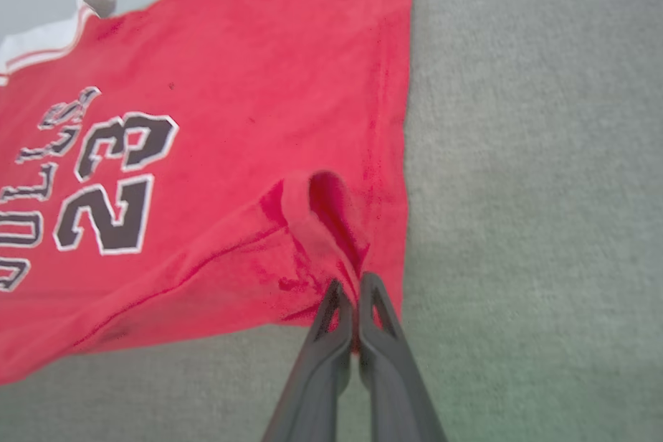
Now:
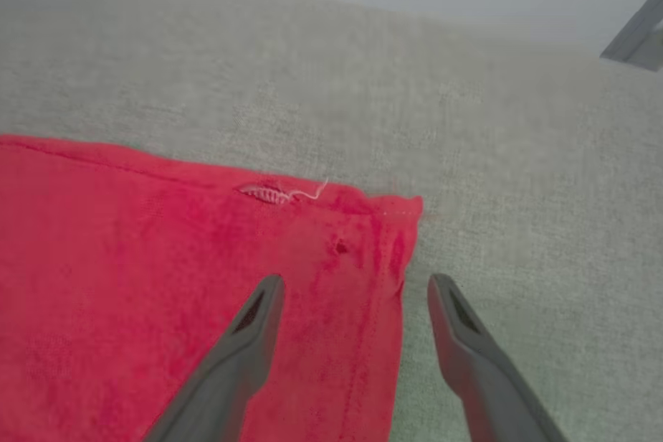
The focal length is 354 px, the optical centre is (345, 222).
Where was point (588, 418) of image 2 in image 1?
[596, 27]
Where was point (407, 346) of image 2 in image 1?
[428, 44]
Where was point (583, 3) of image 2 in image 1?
out of view
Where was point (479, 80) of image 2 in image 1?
out of view
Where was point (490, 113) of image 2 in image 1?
out of view
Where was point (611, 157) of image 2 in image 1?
out of view
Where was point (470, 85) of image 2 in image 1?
out of view
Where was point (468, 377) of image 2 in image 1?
on the gripper
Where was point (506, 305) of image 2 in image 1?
out of view
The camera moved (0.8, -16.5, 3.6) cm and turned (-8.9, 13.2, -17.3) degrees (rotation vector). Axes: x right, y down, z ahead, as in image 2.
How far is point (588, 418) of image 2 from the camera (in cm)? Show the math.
In image 1: (596, 27)
Lens distortion: too large to triangulate
Depth ~ 14.0 cm
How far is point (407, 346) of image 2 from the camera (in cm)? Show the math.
In image 1: (428, 44)
Lens distortion: small
Without the rotation = (428, 44) rotated by (8.9, -13.2, 17.3) degrees = (409, 3)
Parallax in y = 3 - 346 = -343 px
Pixels from centre = 3 - 222 = -219 px
Depth = (focal length * move down - pixels from centre * move ahead) / parallax = (354 * (-16.5) - (-219) * 3.6) / (-343) = (-5841 - (-788.4)) / (-343) = -5052.6 / (-343) = 14.7 cm
